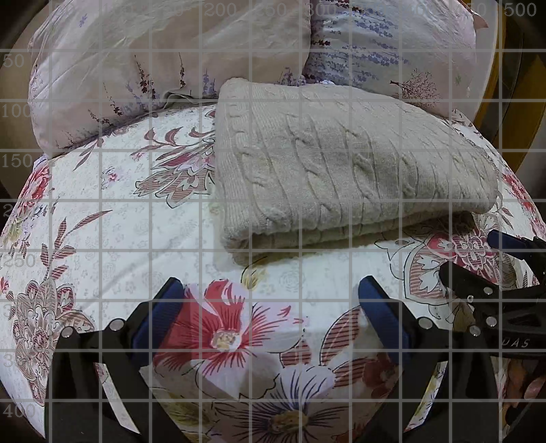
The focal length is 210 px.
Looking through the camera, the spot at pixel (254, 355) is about 8.8 cm away.
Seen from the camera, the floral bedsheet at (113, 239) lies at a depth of 11.3 cm.
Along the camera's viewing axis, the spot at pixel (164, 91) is 18.5 cm out.
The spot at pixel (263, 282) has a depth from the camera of 10.9 cm.
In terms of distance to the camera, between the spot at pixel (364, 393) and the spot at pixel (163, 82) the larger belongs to the spot at pixel (163, 82).
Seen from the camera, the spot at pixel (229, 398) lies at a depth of 7.5 cm.
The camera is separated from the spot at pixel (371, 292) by 9.3 cm.
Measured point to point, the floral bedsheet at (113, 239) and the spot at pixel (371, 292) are 16.1 cm apart.
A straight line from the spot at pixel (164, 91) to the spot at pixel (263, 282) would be 23.7 cm long.
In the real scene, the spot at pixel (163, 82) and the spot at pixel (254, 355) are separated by 26.9 cm, point to point.
